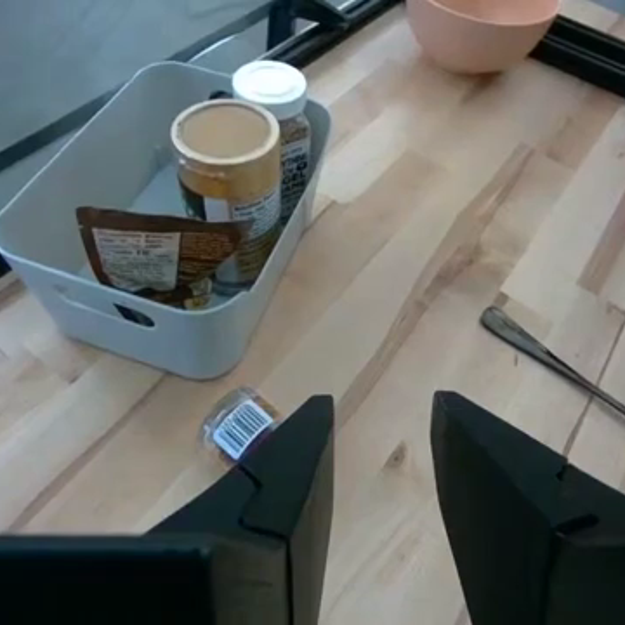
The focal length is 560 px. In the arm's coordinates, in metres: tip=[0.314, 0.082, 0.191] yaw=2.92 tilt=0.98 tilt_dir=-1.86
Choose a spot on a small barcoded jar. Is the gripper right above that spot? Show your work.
Small barcoded jar: pixel (242, 422)
Where the gripper would land: (311, 602)
Error right in the image ≈ -0.039 m
Error up in the image ≈ 0.075 m
Image right, in the arm's axes = (cos(yaw), sin(yaw)) = (cos(2.92), sin(2.92)) = (-0.976, 0.220)
Image up, in the arm's axes = (-sin(yaw), cos(yaw)) = (-0.220, -0.976)
Move = error right × image right + error up × image up = -0.039 × (-0.976, 0.220) + 0.075 × (-0.220, -0.976) = (0.022, -0.082) m
Target = tip + move = (0.314, 0.082) + (0.022, -0.082) = (0.336, 0.000) m
Length of the move = √(0.022² + (-0.082)²) = 0.085 m
Lined up (within 0.02 m)? 0.085 ≥ 0.02, so no
